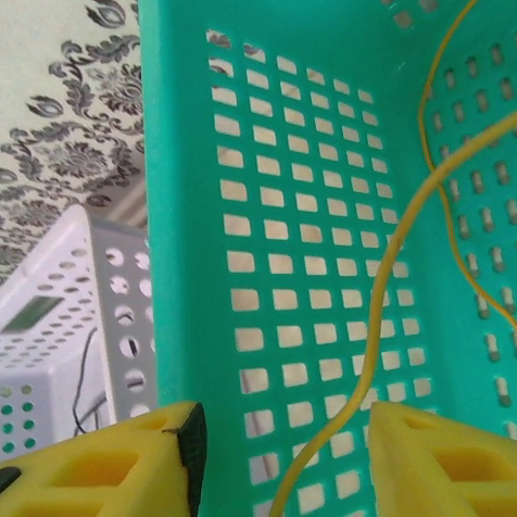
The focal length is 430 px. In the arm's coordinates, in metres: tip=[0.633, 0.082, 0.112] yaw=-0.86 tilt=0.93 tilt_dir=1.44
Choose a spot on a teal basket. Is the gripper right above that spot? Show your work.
Teal basket: pixel (287, 166)
Where the gripper would land: (444, 388)
Error right in the image ~ -0.023 m
Error up in the image ~ 0.075 m
Image right, in the arm's axes = (cos(yaw), sin(yaw)) = (cos(-0.86), sin(-0.86)) = (0.652, -0.758)
Image up, in the arm's axes = (-sin(yaw), cos(yaw)) = (0.758, 0.652)
Move = error right * image right + error up * image up = -0.023 * (0.652, -0.758) + 0.075 * (0.758, 0.652) = (0.042, 0.066) m
Target = tip + move = (0.633, 0.082) + (0.042, 0.066) = (0.675, 0.148) m
Length of the move = sqrt(0.042**2 + 0.066**2) = 0.078 m
Lined up (within 0.02 m)? 0.078 >= 0.02, so no
